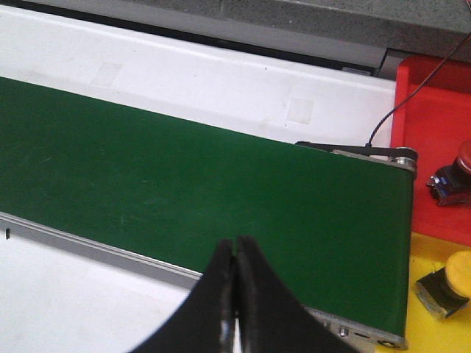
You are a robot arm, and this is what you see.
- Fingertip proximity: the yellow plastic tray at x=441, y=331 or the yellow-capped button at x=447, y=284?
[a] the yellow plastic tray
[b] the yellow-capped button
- b
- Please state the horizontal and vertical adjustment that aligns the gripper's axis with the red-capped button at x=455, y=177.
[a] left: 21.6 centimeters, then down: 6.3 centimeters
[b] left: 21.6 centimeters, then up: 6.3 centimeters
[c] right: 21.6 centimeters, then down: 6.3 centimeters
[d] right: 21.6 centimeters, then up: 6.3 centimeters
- c
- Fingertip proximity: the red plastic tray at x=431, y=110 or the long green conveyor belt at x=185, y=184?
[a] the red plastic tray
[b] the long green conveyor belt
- b
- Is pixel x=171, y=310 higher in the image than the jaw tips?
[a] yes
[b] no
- b
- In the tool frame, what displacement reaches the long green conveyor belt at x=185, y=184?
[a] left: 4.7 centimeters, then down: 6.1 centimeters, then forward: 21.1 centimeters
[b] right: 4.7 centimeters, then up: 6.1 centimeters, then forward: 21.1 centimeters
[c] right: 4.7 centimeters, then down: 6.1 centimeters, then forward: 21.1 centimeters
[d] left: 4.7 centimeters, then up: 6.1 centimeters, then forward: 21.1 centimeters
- a
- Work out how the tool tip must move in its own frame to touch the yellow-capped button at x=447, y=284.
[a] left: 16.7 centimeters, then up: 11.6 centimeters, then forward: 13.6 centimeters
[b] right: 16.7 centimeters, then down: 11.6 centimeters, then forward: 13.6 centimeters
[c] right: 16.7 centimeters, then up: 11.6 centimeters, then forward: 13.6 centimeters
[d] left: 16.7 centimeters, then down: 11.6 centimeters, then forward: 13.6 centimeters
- b
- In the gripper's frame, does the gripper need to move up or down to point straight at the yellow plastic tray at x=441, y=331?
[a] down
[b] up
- a
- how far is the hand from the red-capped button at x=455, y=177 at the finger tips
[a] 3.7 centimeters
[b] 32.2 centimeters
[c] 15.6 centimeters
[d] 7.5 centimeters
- b
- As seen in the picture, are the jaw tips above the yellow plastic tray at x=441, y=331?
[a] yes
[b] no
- a
